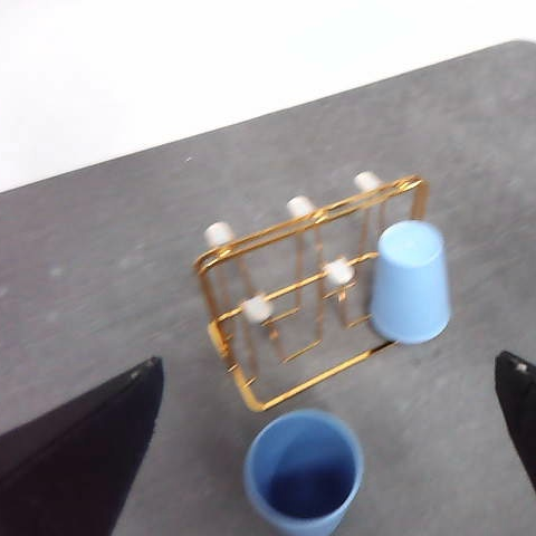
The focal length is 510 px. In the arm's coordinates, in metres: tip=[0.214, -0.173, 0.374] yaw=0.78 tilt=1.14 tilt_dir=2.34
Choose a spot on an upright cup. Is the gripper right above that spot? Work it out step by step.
Upright cup: pixel (303, 469)
Going straight down, the gripper lands: below the picture
Gap right in the picture ≈ -0.021 m
Gap up in the picture ≈ 0.115 m
Picture right, in the arm's axes = (cos(yaw), sin(yaw)) = (cos(0.78), sin(0.78)) = (0.711, 0.703)
Picture up, in the arm's axes = (-sin(yaw), cos(yaw)) = (-0.703, 0.711)
Move = gap right × picture right + gap up × picture up = -0.021 × (0.711, 0.703) + 0.115 × (-0.703, 0.711) = (-0.096, 0.067) m
Target = tip + move = (0.214, -0.173) + (-0.096, 0.067) = (0.118, -0.106) m
Distance to move = √((-0.096)² + 0.067²) = 0.117 m
Lined up (within 0.02 m)? 0.117 ≥ 0.02, so no
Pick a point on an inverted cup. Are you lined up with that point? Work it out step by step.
Inverted cup: pixel (410, 281)
Going straight down, the gripper lands: below the picture
Gap right in the picture ≈ 0.077 m
Gap up in the picture ≈ 0.246 m
Picture right, in the arm's axes = (cos(yaw), sin(yaw)) = (cos(0.78), sin(0.78)) = (0.711, 0.703)
Picture up, in the arm's axes = (-sin(yaw), cos(yaw)) = (-0.703, 0.711)
Move = gap right × picture right + gap up × picture up = 0.077 × (0.711, 0.703) + 0.246 × (-0.703, 0.711) = (-0.118, 0.229) m
Target = tip + move = (0.214, -0.173) + (-0.118, 0.229) = (0.096, 0.056) m
Distance to move = √((-0.118)² + 0.229²) = 0.258 m
Lined up (within 0.02 m)? 0.258 ≥ 0.02, so no
